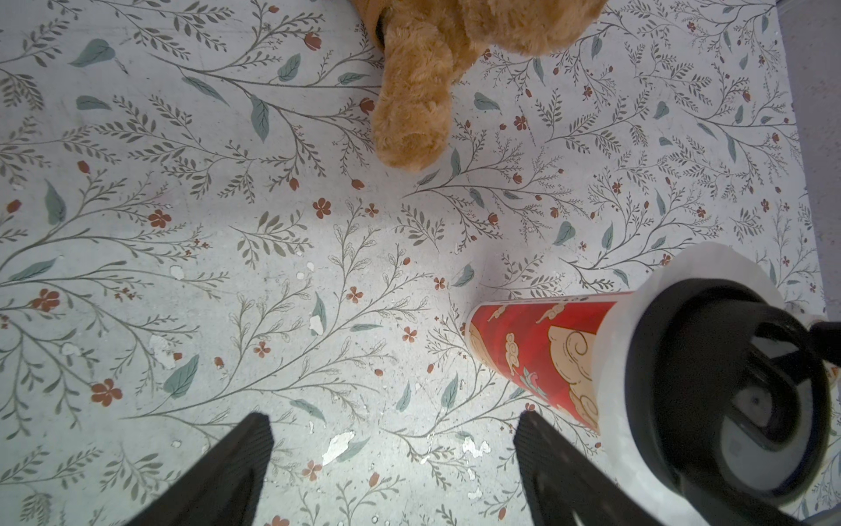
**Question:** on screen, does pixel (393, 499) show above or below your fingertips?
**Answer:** below

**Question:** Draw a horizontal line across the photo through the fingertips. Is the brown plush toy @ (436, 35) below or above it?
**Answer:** above

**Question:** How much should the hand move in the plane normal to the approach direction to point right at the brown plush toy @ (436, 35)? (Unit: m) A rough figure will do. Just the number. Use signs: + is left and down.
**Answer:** -0.03, -0.13

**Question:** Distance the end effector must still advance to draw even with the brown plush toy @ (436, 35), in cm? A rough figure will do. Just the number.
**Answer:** 22

